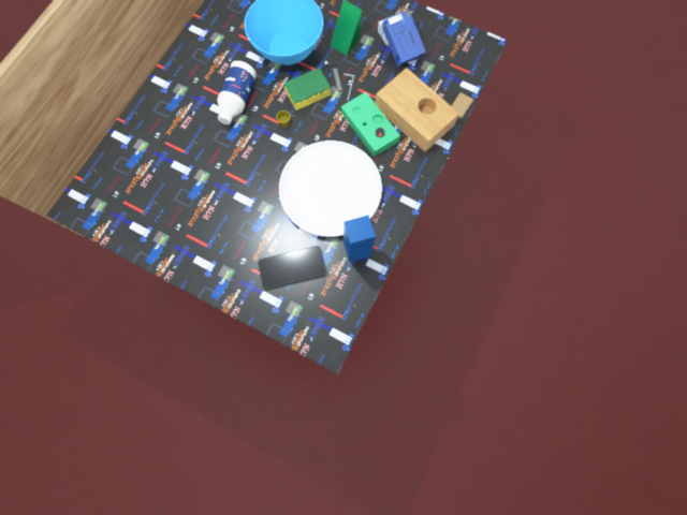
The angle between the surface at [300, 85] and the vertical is 90°.
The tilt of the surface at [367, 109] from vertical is 90°.
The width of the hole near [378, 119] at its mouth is 0.028m.
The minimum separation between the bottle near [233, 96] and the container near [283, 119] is 0.081m.
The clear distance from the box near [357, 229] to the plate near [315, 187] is 0.013m.
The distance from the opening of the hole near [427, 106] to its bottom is 0.031m.
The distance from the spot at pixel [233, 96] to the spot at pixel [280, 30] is 0.250m.
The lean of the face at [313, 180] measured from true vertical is 90°.
